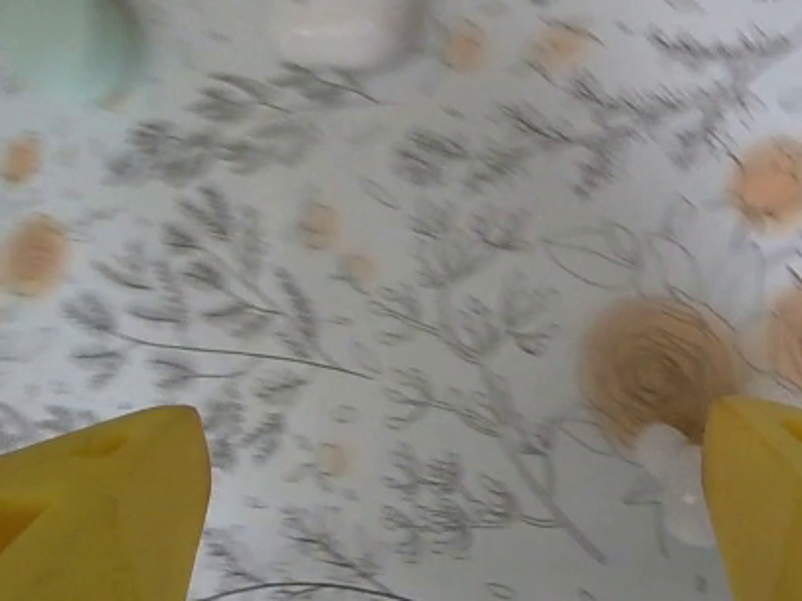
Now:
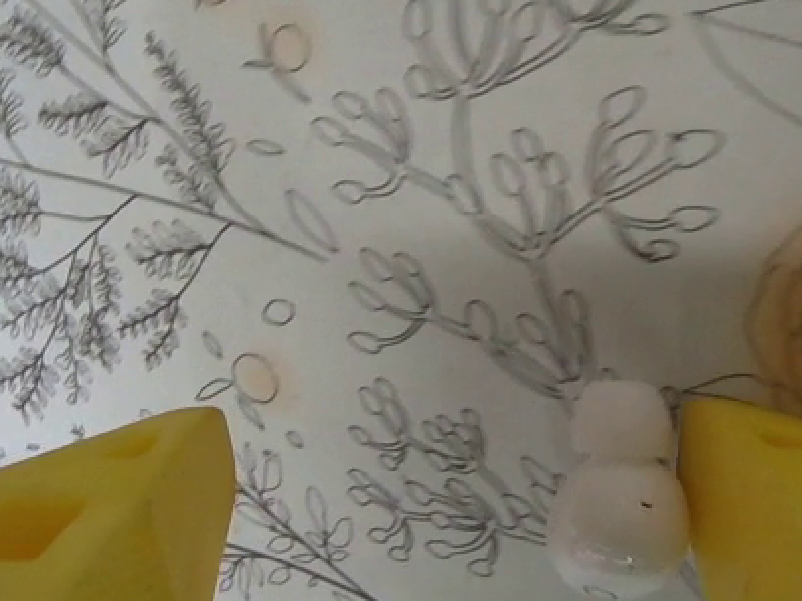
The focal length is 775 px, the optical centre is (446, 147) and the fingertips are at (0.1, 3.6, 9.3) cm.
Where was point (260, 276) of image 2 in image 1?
[334, 394]
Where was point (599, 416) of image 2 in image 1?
[517, 441]
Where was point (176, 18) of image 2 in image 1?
[296, 257]
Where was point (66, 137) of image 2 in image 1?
[218, 327]
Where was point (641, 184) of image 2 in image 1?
[527, 319]
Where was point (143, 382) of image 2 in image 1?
[253, 476]
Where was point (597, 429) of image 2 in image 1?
[517, 450]
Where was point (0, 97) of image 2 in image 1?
[177, 308]
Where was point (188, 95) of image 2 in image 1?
[299, 297]
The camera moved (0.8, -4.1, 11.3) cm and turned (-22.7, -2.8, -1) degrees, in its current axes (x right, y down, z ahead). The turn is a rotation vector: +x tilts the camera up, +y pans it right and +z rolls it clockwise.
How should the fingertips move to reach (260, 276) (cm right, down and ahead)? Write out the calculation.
In image 1: (334, 394)
Lens distortion: small
Without the rotation = (334, 394) rotated by (22.7, 2.8, 1) degrees = (375, 77)
Disparity in y = 77 - 276 = -199 px
Pixels from centre = 77 - 147 = -70 px
Depth = (focal length · move down - pixels from centre · move ahead) / disparity = (775 · (-4.1) - (-70) · 11.3) / (-199) = (-3177.5 - (-791)) / (-199) = -2386.5 / (-199) = 12.0 cm
Right of the camera = (x - centre x) · depth / focal length = (260 - 446) · 12.0 / 775 = -2.9 cm
Down from the camera = (y - centre y) · depth / focal length = (276 - 147) · 12.0 / 775 = 2.0 cm
Offset = (right, down, depth) - fingertips = (-2.9, 2.0, 12.0) - (0.1, 3.6, 9.3) = (-3.0, -1.6, 2.7) cm
If I closed now, would that point be between the fingertips? no
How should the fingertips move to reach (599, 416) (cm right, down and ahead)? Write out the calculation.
In image 1: (517, 441)
Lens distortion: small
Without the rotation = (517, 441) rotated by (22.7, 2.8, 1) degrees = (548, 123)
Disparity in y = 123 - 416 = -293 px
Pixels from centre = 123 - 147 = -24 px
Depth = (focal length · move down - pixels from centre · move ahead) / disparity = (775 · (-4.1) - (-24) · 11.3) / (-293) = (-3177.5 - (-271.2)) / (-293) = -2906.3 / (-293) = 9.9 cm
Right of the camera = (x - centre x) · depth / focal length = (599 - 446) · 9.9 / 775 = 2.0 cm
Down from the camera = (y - centre y) · depth / focal length = (416 - 147) · 9.9 / 775 = 3.4 cm
Offset = (right, down, depth) - fingertips = (2.0, 3.4, 9.9) - (0.1, 3.6, 9.3) = (1.9, -0.2, 0.6) cm
If I closed now, would that point be between the fingertips? maybe
